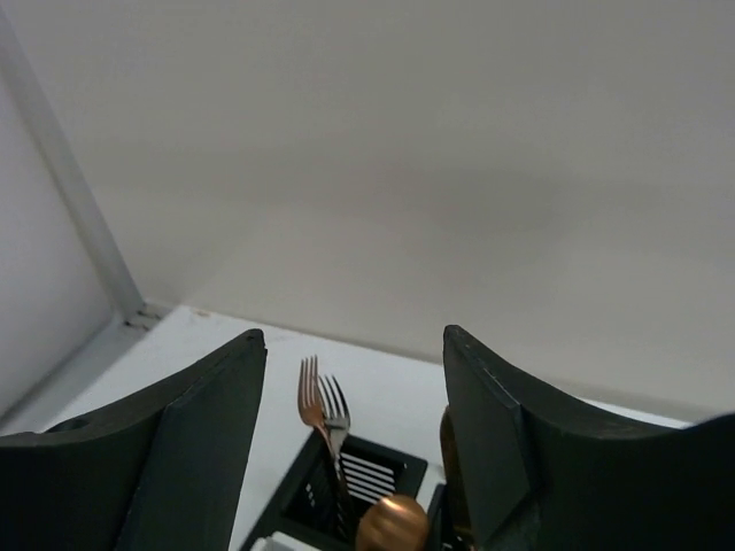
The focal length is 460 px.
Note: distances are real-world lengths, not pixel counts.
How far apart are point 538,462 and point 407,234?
473mm

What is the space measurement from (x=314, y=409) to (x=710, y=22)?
1.412 ft

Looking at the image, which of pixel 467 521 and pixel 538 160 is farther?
pixel 538 160

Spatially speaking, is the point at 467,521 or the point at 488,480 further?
the point at 467,521

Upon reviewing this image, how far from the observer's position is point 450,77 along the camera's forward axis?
41.3 centimetres

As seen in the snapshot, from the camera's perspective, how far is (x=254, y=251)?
2.103 ft

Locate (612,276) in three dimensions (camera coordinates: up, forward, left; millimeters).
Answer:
(3, 468, -252)

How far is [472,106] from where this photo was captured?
421 millimetres

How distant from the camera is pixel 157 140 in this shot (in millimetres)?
584

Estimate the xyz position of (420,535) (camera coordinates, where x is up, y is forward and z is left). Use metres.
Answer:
(-0.166, 0.291, -0.033)

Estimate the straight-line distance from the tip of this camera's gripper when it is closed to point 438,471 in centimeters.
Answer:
26.3

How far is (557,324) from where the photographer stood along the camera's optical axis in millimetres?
527

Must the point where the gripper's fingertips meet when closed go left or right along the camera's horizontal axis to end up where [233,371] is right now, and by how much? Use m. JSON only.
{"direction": "left", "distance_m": 0.029}

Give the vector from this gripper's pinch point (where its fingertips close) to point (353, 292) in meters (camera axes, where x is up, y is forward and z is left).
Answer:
(0.001, 0.468, 0.017)

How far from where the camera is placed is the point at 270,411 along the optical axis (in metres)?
0.586

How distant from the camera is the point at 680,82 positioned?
35.4cm

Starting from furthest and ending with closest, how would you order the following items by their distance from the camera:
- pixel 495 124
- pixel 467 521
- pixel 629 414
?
1. pixel 629 414
2. pixel 495 124
3. pixel 467 521

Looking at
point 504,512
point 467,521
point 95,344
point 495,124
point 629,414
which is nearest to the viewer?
point 504,512

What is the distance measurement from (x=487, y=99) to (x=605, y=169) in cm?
12.5

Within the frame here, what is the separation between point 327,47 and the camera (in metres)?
0.437

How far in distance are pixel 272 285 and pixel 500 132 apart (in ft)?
1.273

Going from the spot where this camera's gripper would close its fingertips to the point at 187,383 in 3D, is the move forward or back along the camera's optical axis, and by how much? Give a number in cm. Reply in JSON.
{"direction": "back", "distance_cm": 5.4}

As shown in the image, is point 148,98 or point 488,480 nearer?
point 488,480

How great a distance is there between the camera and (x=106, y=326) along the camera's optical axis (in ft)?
2.738

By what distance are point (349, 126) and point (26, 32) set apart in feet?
1.438

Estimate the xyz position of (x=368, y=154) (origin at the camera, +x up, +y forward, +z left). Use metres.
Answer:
(0.134, 0.489, 0.002)

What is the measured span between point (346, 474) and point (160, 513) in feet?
1.202
